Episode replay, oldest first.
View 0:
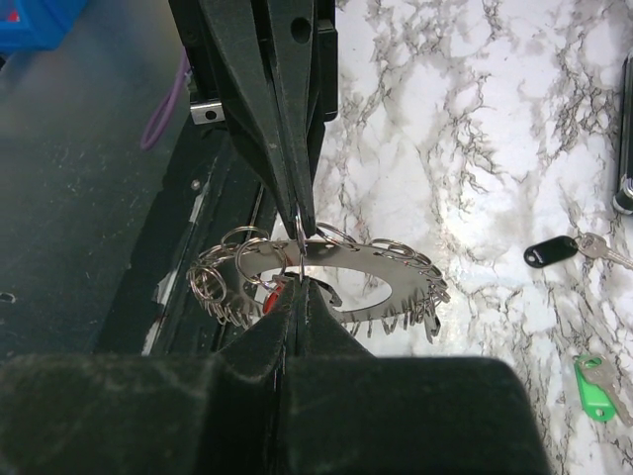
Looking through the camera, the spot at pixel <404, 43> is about 51.5 cm away.
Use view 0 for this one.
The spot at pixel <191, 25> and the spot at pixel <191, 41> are 0.7 cm apart.
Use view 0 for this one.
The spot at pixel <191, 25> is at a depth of 16.5 cm.
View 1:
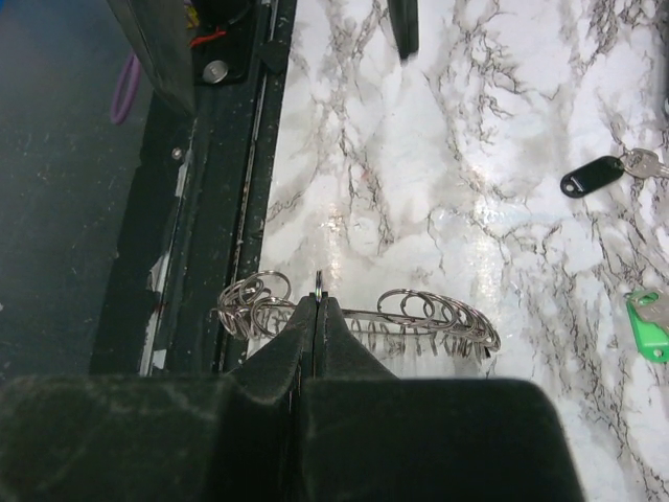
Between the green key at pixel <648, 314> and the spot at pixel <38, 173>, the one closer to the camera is the green key at pixel <648, 314>.
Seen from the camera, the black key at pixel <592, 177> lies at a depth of 31.9 cm.
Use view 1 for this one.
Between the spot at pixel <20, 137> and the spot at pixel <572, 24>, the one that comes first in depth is the spot at pixel <572, 24>.
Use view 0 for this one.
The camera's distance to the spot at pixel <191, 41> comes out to 17.0 cm.
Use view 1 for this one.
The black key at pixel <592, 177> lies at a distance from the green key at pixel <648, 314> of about 11.0 cm.
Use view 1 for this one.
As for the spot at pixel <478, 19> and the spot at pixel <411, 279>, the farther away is the spot at pixel <478, 19>.
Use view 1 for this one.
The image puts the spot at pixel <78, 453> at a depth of 3.1 cm.
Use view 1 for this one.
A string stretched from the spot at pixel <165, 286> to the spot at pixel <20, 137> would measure 30.0 cm.
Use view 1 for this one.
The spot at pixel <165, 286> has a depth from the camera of 37.8 cm.
